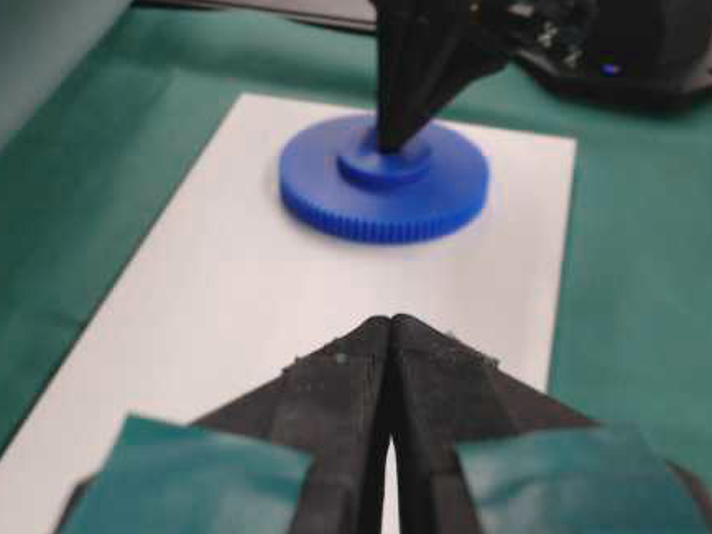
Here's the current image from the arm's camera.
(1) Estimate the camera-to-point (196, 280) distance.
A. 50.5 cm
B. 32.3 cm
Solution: A. 50.5 cm
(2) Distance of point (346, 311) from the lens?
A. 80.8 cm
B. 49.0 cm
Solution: B. 49.0 cm
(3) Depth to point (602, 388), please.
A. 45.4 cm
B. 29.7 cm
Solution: A. 45.4 cm
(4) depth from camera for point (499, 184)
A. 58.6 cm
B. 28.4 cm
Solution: A. 58.6 cm
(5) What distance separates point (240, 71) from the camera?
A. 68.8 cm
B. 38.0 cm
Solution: A. 68.8 cm
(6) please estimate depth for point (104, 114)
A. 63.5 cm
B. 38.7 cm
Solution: A. 63.5 cm
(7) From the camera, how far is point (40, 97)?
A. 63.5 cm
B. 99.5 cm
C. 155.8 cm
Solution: A. 63.5 cm
